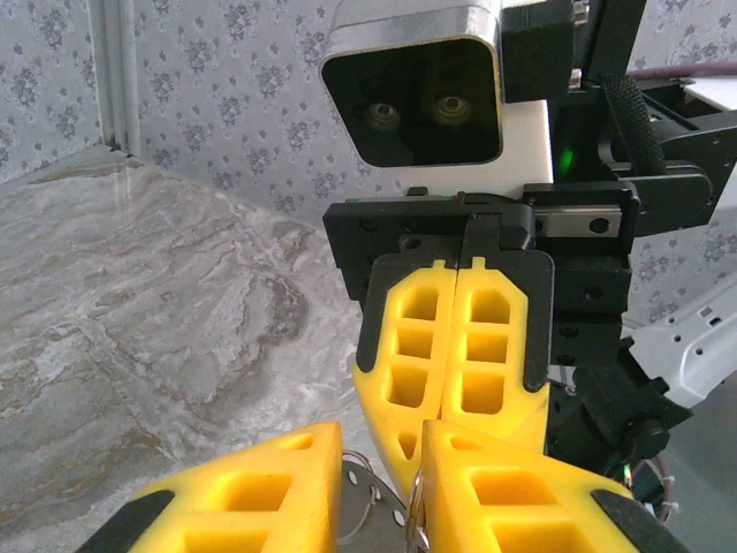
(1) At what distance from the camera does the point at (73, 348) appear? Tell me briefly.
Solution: 16.7 in.
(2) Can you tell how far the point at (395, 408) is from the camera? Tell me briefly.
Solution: It's about 4.5 in away.
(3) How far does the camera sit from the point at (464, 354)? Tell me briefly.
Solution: Depth: 4.6 in.
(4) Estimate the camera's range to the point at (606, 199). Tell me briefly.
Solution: I'd estimate 5.5 in.
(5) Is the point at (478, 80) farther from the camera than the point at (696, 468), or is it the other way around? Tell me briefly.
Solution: The point at (696, 468) is the more distant one.
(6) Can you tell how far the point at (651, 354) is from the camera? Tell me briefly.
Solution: Close to 14.9 in.
